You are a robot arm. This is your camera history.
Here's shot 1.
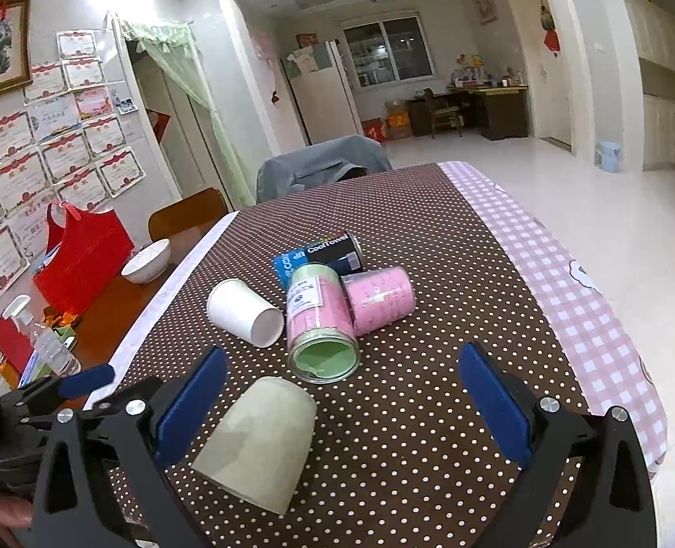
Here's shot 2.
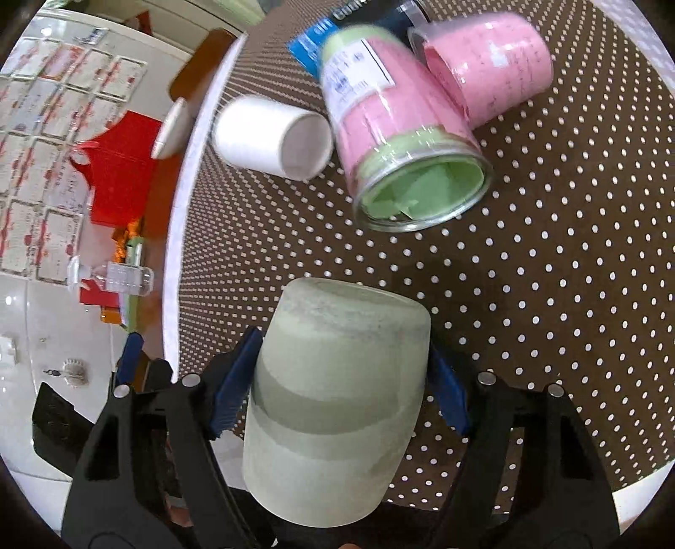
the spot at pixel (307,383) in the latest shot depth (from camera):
7 cm
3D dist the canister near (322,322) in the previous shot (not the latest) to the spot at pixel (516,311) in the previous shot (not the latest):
21 cm
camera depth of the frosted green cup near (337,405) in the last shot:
7 cm
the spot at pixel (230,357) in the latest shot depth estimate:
9 cm
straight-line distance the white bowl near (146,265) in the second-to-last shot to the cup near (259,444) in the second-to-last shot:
63 cm
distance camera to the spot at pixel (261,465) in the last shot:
7 cm
